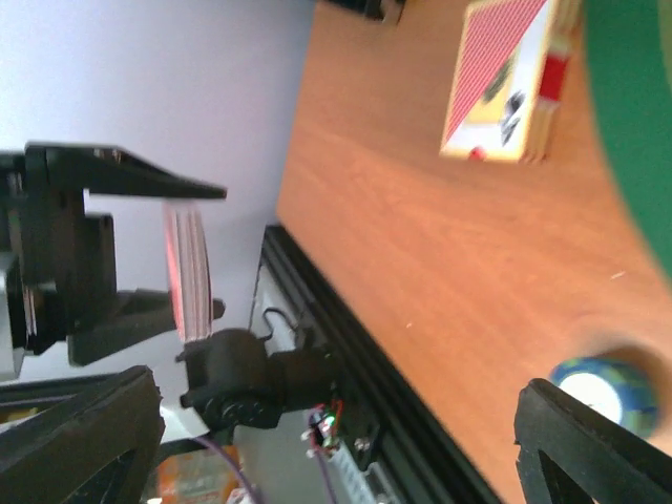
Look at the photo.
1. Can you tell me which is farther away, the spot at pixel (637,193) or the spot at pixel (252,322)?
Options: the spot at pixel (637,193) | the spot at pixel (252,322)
the spot at pixel (252,322)
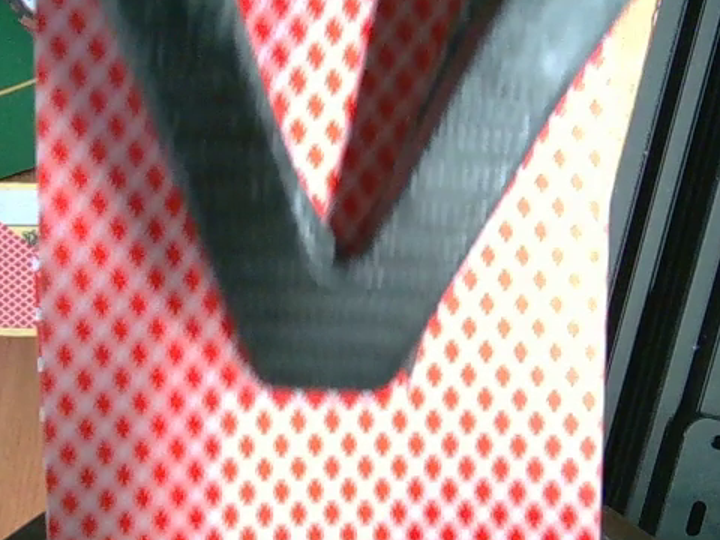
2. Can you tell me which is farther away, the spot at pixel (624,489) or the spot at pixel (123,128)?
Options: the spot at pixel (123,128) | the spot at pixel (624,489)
the spot at pixel (624,489)
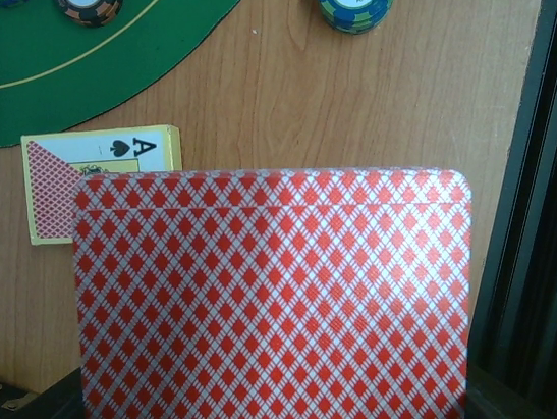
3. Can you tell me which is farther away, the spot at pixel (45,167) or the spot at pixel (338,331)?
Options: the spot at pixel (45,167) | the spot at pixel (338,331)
the spot at pixel (45,167)
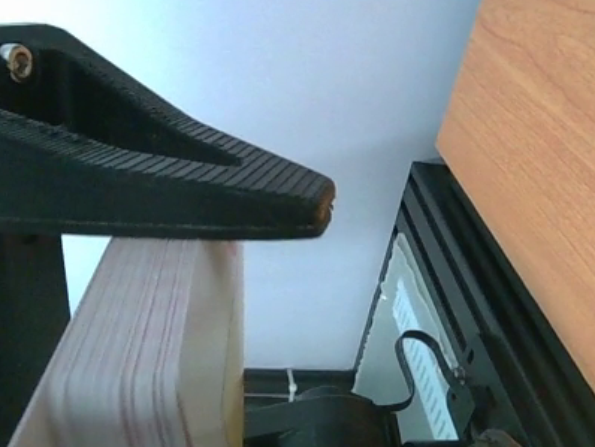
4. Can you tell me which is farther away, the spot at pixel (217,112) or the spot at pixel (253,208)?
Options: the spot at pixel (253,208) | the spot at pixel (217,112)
the spot at pixel (217,112)
